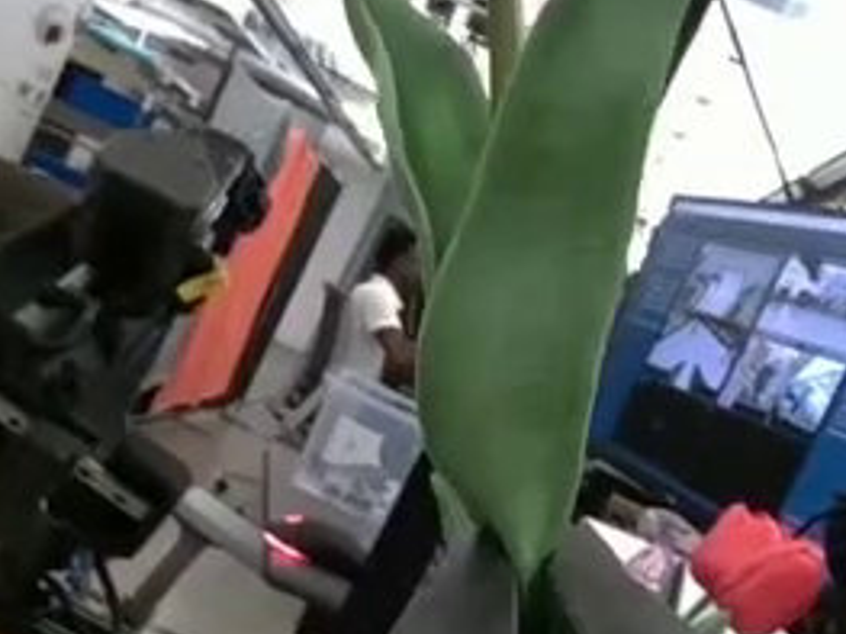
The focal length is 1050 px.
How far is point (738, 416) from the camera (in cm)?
127.7
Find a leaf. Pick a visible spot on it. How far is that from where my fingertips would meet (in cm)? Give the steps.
Where the fingertips would meet: pixel (519, 584), depth ≈ 10.9 cm
Leaf: pixel (525, 284), depth ≈ 10.5 cm
Ahead = object depth - fingertip depth = 10.5 - 10.9 = -0.4 cm
Right of the fingertips ≈ 0.0 cm
Down from the fingertips ≈ -3.1 cm
Straight-line distance = sqrt(ahead^2 + right^2 + down^2) = sqrt((-0.4)^2 + 0.0^2 + (-3.1)^2) = 3.1 cm
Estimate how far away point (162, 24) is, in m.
4.163
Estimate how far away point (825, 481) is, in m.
1.110
